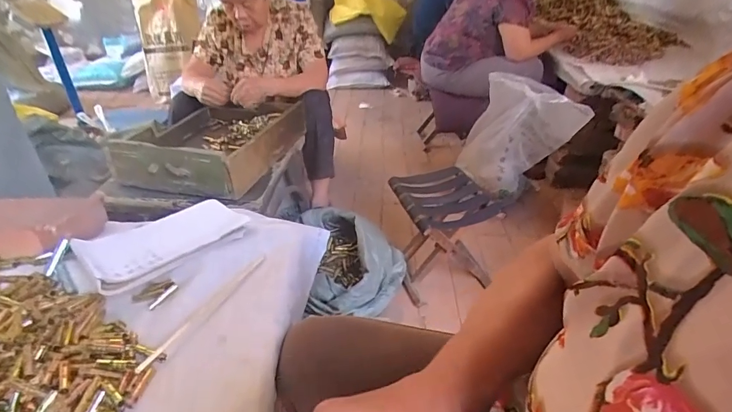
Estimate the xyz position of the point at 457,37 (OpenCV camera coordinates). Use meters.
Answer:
(0.400, -0.740, 1.774)

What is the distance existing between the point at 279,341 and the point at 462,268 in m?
0.916

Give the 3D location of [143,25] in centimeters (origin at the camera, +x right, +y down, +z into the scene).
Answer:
(-133.9, -108.6, 242.9)

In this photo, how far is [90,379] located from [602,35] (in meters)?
2.352

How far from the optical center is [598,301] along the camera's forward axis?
22.5 cm

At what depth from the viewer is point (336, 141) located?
1.968 m

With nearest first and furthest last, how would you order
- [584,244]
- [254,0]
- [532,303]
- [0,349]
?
1. [584,244]
2. [532,303]
3. [0,349]
4. [254,0]

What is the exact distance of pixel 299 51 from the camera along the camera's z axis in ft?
4.542

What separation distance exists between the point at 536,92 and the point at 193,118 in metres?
1.089

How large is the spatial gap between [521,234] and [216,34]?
4.222 feet

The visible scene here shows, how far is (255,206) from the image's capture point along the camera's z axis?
3.147 feet

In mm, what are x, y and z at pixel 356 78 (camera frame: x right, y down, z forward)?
(-68, -879, 2782)

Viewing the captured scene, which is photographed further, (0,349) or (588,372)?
(0,349)

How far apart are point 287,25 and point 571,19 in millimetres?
1799

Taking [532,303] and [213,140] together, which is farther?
[213,140]

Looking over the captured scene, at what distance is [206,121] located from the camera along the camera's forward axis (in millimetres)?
1266

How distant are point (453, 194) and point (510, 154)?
0.333m

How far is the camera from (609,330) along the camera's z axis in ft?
0.702

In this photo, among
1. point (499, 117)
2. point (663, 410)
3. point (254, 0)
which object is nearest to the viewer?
point (663, 410)

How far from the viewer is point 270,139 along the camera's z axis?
106.6 centimetres

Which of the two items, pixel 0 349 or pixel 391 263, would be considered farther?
pixel 391 263

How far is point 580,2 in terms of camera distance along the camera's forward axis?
2419mm

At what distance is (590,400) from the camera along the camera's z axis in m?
0.198
